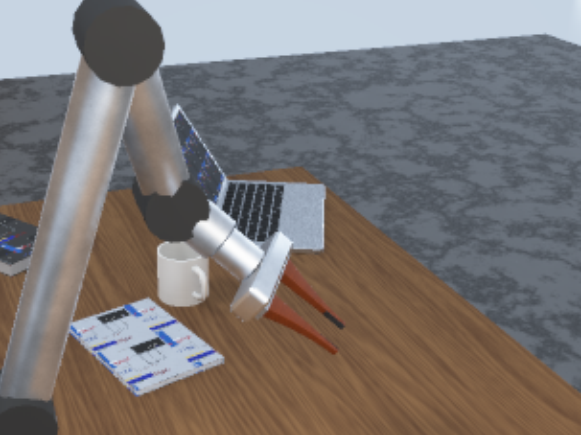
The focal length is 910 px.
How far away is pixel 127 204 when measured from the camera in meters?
1.748

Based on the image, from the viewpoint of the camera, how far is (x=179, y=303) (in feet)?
4.572

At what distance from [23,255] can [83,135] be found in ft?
2.445

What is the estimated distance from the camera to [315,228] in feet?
5.397

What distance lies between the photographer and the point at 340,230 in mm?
1670

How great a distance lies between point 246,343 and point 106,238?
1.397 feet

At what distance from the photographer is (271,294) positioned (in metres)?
0.943

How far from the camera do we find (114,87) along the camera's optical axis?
788 mm

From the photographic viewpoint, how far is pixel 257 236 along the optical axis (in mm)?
1605

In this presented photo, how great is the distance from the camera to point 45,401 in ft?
2.940

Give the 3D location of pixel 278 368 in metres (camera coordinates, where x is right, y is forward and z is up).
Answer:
(-0.016, 1.250, -0.209)

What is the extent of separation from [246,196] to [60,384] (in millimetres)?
668

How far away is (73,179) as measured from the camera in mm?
811

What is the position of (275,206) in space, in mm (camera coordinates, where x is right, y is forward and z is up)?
(-30, 1731, 22)

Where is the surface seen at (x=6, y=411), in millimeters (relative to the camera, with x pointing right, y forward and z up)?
(-275, 867, -188)
